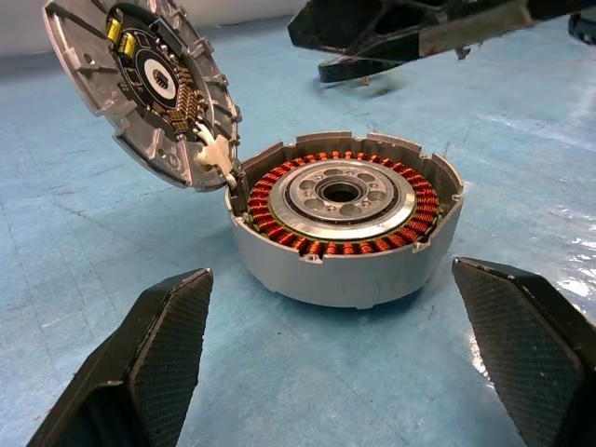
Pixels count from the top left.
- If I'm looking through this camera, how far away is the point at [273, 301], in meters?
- ~0.138 meters
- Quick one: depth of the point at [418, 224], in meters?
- ~0.131 meters
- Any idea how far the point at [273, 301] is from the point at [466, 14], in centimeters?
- ~10.5 centimeters
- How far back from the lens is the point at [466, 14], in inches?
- ~3.2 inches
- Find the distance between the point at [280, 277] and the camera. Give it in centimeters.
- ~12.3 centimeters
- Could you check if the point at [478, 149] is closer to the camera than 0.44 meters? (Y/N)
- Y
